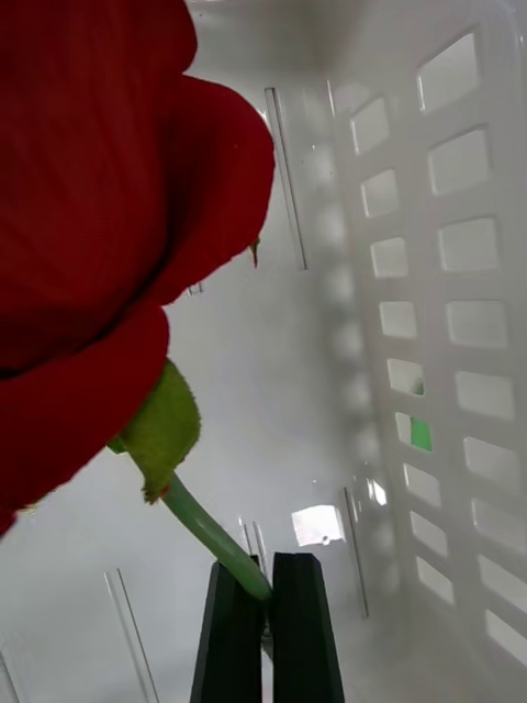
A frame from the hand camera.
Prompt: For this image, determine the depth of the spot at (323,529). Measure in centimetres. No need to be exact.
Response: About 20 cm

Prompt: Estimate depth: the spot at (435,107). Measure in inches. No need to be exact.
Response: About 5 in

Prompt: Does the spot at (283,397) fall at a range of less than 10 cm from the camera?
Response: No

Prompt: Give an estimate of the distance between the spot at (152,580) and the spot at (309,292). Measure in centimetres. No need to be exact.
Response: About 14 cm

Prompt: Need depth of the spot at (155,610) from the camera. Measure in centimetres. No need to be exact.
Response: About 18 cm

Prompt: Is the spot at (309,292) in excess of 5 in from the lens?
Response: Yes

